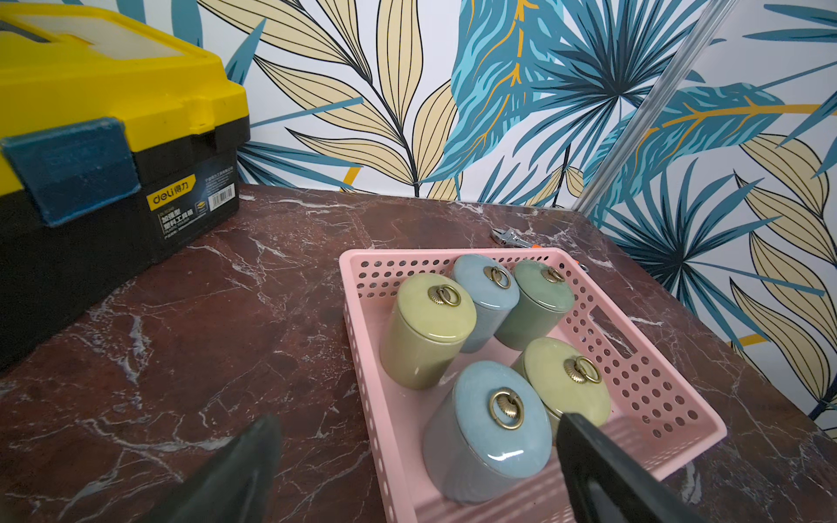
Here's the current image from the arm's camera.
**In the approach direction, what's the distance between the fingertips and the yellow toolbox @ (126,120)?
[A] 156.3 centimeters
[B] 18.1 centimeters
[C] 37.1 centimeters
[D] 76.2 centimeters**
[B] 18.1 centimeters

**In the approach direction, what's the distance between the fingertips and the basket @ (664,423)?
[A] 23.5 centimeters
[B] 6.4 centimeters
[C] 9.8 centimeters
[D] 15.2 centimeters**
[D] 15.2 centimeters

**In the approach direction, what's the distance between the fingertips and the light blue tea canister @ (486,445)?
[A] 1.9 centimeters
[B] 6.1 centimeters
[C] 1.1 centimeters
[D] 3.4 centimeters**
[B] 6.1 centimeters

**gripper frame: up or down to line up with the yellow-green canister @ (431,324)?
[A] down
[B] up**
[A] down

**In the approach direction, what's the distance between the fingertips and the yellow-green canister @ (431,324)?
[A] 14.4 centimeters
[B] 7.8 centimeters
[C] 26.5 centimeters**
[A] 14.4 centimeters

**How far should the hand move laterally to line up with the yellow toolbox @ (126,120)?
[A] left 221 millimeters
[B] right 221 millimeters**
[A] left 221 millimeters

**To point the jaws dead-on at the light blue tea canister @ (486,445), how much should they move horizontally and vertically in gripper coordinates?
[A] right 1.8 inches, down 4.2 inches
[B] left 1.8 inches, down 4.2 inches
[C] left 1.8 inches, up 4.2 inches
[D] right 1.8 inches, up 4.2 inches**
[A] right 1.8 inches, down 4.2 inches

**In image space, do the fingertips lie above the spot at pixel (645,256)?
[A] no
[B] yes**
[A] no

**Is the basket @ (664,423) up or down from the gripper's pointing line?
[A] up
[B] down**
[B] down

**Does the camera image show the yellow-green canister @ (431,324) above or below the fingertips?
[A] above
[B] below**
[A] above

